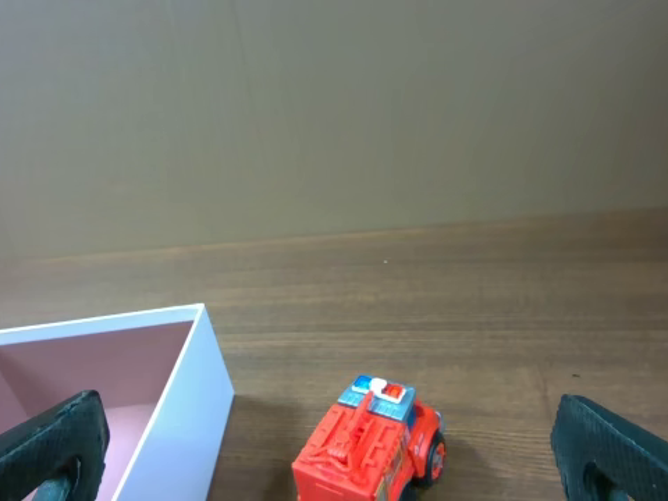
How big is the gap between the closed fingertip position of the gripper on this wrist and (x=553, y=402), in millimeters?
285

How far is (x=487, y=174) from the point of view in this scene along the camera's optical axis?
1.913 ft

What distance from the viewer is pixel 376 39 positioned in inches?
20.78

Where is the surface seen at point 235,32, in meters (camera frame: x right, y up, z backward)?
(-0.119, 0.265, -0.546)

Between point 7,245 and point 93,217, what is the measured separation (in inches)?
7.34

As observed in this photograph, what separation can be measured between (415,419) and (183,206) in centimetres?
51.6

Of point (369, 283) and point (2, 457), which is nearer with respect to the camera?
point (2, 457)

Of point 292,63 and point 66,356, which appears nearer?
point 66,356

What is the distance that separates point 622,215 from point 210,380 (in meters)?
0.53

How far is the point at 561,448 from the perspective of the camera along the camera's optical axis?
9.3 centimetres

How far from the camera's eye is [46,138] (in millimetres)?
648

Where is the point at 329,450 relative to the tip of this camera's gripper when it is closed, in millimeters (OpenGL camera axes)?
(-2, -68, -136)

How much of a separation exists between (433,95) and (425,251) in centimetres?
19.0

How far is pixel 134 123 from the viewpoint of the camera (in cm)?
61.8

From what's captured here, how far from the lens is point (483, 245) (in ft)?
1.80

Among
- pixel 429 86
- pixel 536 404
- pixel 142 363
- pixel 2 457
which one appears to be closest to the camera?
pixel 2 457

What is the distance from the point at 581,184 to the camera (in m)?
0.57

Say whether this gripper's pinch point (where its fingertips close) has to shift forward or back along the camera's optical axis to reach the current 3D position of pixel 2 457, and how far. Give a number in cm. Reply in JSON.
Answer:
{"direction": "back", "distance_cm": 2.9}

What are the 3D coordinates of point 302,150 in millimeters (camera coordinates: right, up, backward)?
(-42, 133, -603)

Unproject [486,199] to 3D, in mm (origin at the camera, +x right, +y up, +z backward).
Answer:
(202, 67, -598)

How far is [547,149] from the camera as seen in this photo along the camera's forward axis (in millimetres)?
558

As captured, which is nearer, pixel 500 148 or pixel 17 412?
pixel 17 412

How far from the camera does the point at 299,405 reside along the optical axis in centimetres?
35.8

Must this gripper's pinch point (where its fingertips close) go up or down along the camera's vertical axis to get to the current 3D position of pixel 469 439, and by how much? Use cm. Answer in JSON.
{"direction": "down", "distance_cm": 9.3}

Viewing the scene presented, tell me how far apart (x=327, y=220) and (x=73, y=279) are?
38.0 cm

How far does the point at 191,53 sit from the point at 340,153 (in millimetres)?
225

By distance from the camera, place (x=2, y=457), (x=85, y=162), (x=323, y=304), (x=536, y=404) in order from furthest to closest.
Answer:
(x=85, y=162) > (x=323, y=304) > (x=536, y=404) > (x=2, y=457)
